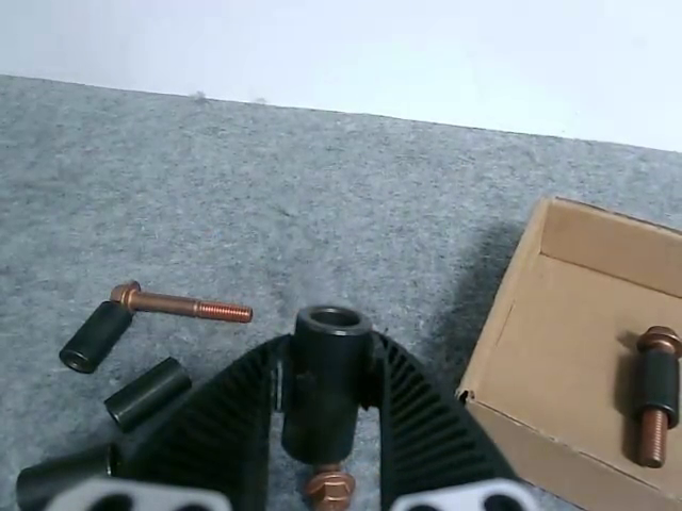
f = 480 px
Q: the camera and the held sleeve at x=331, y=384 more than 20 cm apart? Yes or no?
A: No
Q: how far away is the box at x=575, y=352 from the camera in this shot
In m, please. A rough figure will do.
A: 0.25 m
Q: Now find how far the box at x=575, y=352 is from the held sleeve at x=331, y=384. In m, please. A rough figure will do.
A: 0.18 m
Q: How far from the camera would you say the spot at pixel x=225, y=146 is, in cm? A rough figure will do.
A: 41 cm
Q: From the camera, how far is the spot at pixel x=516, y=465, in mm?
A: 197 mm
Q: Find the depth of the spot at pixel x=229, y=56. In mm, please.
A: 449 mm
